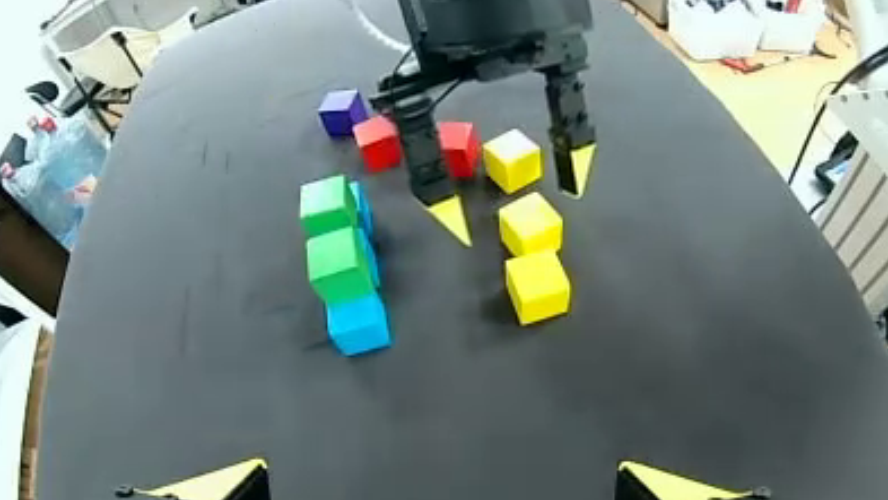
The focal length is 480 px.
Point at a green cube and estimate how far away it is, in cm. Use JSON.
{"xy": [340, 274], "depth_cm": 26.0}
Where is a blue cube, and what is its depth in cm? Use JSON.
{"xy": [360, 320], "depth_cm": 27.4}
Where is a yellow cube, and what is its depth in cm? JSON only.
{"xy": [536, 279], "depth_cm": 26.8}
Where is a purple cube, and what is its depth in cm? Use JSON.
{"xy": [340, 109], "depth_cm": 38.5}
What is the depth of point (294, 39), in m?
0.55
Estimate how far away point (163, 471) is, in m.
0.27
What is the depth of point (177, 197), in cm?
41.8
